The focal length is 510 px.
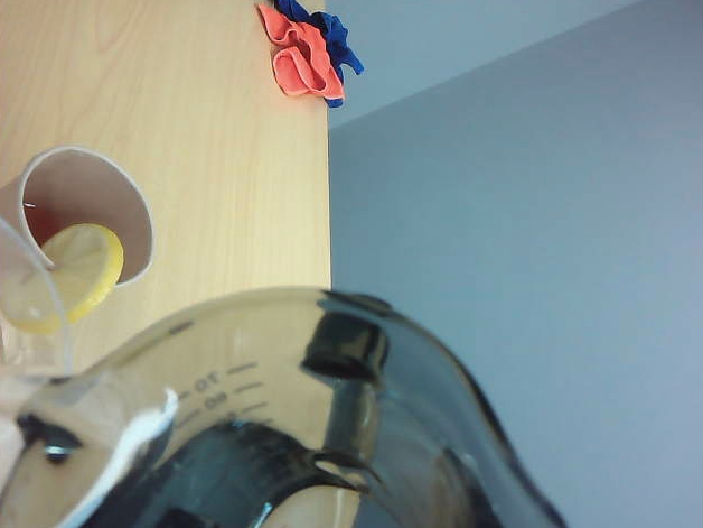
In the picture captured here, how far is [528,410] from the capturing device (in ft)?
4.752

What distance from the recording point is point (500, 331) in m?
1.586

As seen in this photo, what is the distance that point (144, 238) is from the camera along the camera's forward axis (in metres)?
0.290

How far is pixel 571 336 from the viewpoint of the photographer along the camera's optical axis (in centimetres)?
147.4

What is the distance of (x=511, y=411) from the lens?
1.473 metres

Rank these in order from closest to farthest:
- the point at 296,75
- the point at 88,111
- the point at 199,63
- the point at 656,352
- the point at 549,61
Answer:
the point at 88,111 < the point at 199,63 < the point at 296,75 < the point at 656,352 < the point at 549,61

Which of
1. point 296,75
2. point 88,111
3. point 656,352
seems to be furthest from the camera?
point 656,352

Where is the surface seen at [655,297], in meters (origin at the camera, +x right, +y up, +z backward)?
(0.839, -0.093, -1.404)

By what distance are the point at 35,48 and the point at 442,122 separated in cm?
188.5

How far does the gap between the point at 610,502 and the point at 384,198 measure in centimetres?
129.2

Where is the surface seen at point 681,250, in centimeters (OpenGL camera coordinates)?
(92.3, 3.8, -142.3)

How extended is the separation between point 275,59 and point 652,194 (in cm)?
130.4

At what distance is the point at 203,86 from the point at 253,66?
0.445 feet

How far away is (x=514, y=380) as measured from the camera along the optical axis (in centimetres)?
150.2

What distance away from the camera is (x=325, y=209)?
743 millimetres

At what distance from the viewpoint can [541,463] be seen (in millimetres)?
1381

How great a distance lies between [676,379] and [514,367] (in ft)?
1.342

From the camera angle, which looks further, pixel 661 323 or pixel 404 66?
pixel 404 66

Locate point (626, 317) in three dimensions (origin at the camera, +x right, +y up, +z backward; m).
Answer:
(0.767, -0.150, -1.420)

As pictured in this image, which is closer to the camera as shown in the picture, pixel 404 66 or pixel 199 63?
pixel 199 63

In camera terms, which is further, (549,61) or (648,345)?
(549,61)

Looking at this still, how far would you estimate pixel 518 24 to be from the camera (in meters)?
1.923

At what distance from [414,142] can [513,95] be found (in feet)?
1.381
